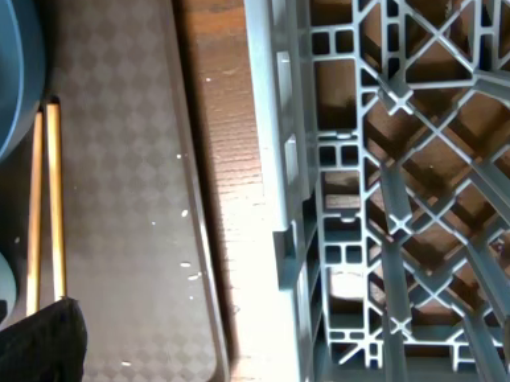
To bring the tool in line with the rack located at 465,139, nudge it right.
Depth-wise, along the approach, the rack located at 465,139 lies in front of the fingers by 17.7 centimeters.
